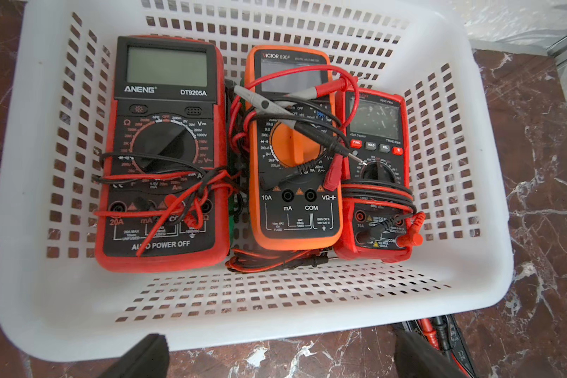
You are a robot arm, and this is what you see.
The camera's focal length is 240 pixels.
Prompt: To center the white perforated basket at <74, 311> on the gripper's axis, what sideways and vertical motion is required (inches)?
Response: left 4.9 inches, down 1.0 inches

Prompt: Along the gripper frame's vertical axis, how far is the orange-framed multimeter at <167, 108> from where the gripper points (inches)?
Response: up 2.8 inches

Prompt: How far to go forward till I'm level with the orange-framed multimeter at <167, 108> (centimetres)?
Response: 13.9 centimetres

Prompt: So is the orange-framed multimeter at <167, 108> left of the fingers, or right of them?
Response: left

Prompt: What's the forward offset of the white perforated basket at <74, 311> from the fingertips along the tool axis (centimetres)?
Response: 3.9 centimetres

